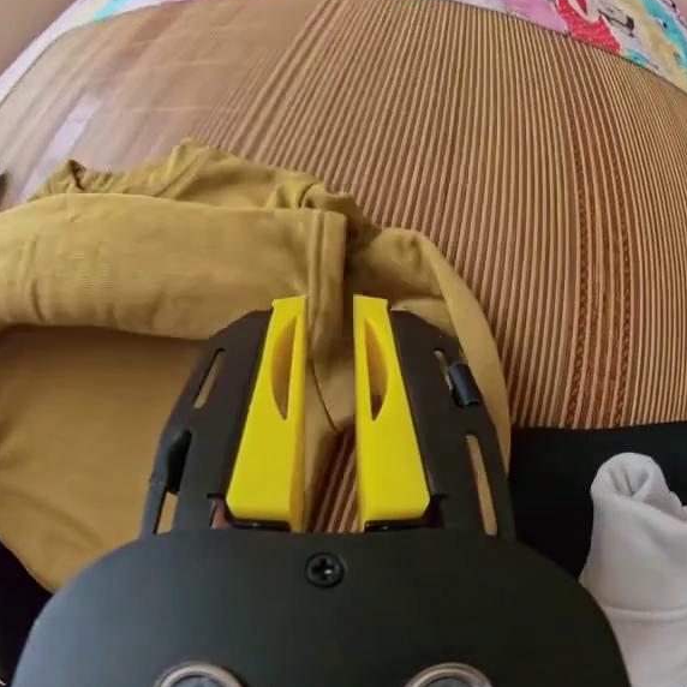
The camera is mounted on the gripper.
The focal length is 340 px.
Q1. For my depth test, please say which of pixel (443, 160) and pixel (543, 393) is the farther object. Answer in JSON.
A1. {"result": "pixel (443, 160)"}

Q2. How far is pixel (441, 16) from where the picture was taken? Measure in cm. Answer in JSON.
A2. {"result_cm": 29.1}

Q3. I want to know how far pixel (335, 19) is from pixel (448, 40). Measure in cm. Answer in JSON.
A3. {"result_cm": 14.4}

Q4. Estimate the camera's range to pixel (523, 297). Measure in cm. Answer in JSON.
A4. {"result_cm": 22.5}

Q5. What is the depth value of pixel (448, 40)? Measure in cm. Answer in JSON.
A5. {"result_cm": 27.9}

Q6. Compute the depth of pixel (31, 192) in camera coordinates. Measure in cm. Answer in JSON.
A6. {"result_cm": 28.2}

Q7. If I'm looking through this camera, how far away is pixel (335, 19)? Measure in cm. Answer in JSON.
A7. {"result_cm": 29.5}

